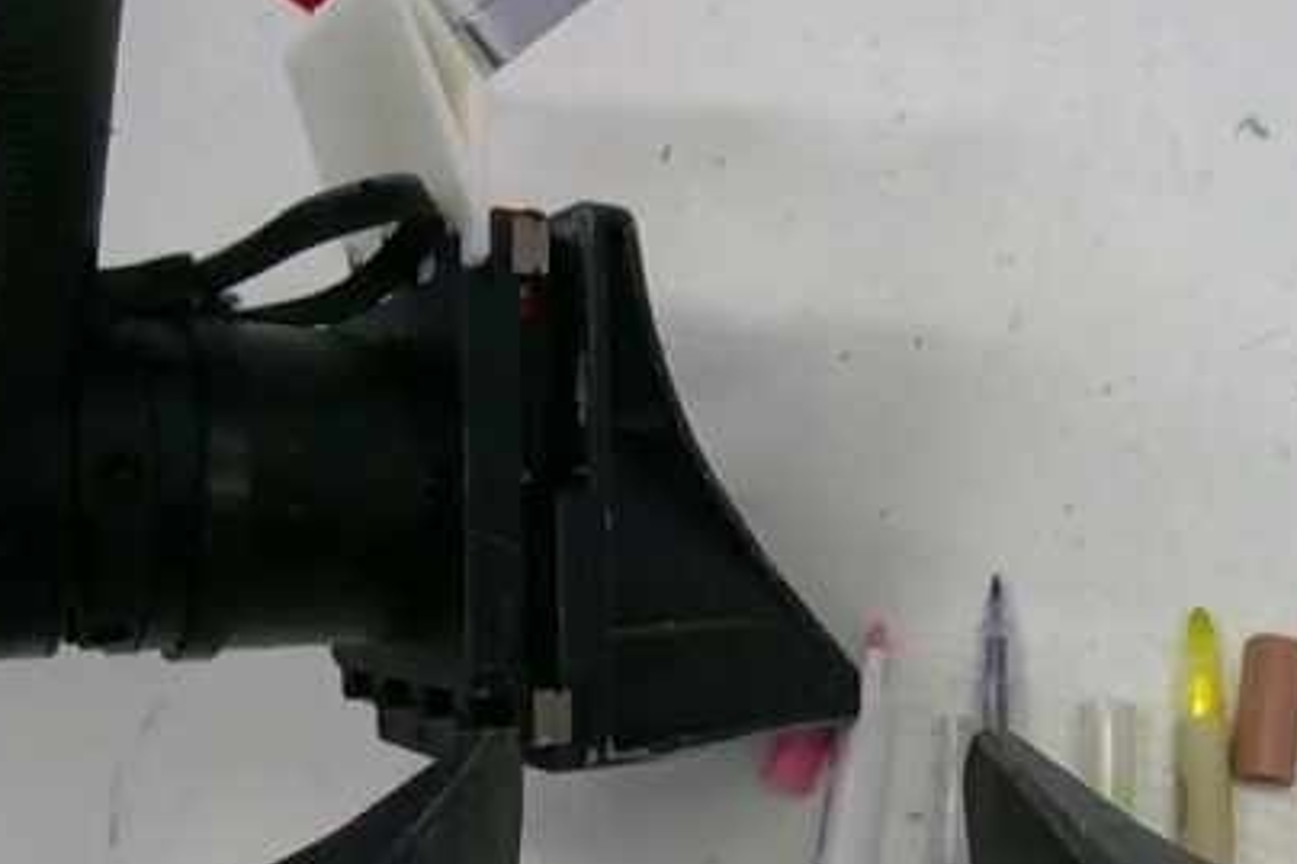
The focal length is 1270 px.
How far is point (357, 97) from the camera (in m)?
0.21
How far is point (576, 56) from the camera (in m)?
0.39
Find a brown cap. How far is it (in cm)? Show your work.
Position in the image: (1272, 669)
Edges: (1262, 780), (1275, 636)
Apparent span = sqrt((1275 - 1262)^2 + (780 - 636)^2) = 145 px
Physical span ≈ 3.0 cm
Depth = focal length * physical span / apparent span = 1270 * 3.0 / 145 = 26.3 cm
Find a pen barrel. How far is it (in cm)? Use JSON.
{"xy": [1199, 733], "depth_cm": 26.3}
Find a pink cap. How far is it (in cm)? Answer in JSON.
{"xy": [794, 766], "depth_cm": 29.4}
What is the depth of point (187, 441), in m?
0.19
